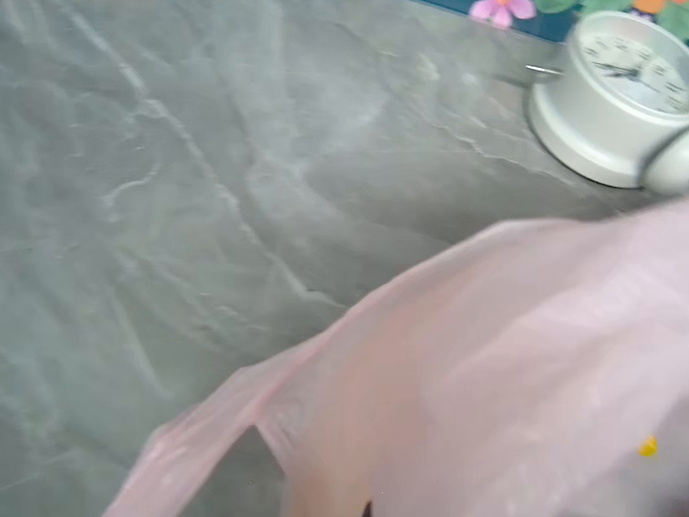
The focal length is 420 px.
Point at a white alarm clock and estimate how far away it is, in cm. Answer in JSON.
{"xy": [632, 112], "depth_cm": 26.3}
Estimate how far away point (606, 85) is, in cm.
26.4
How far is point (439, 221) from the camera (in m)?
0.258
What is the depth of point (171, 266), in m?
0.212
